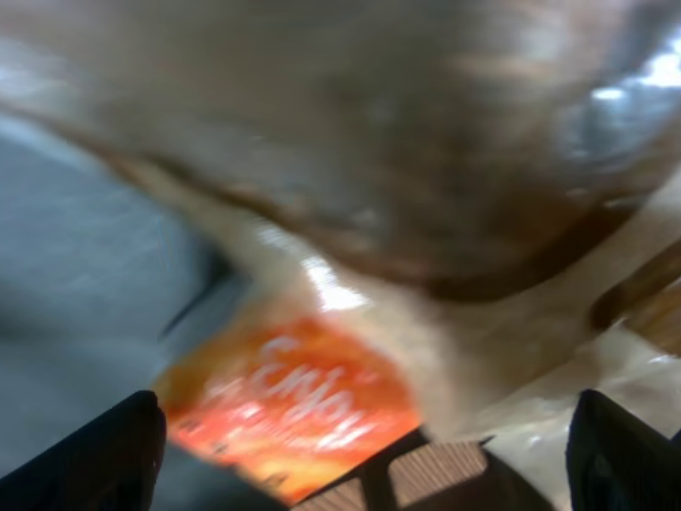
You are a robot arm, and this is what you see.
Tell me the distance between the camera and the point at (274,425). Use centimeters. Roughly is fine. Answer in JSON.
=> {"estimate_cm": 10}
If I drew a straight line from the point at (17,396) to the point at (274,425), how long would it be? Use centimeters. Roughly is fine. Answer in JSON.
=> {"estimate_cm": 8}
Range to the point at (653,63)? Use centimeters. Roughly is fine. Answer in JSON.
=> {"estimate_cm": 9}
